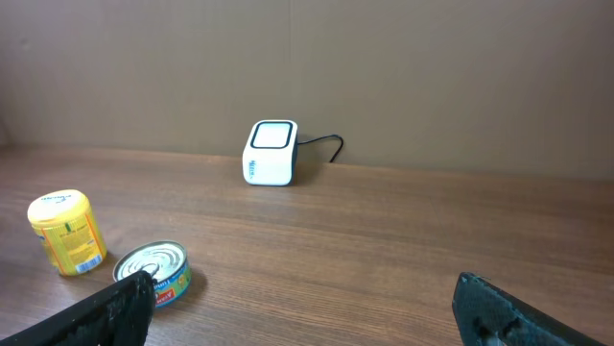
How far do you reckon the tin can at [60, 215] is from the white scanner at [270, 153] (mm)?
305mm.
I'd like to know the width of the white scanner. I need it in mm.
96mm.
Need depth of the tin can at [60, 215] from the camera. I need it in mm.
335mm.
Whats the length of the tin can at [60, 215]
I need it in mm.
100mm.
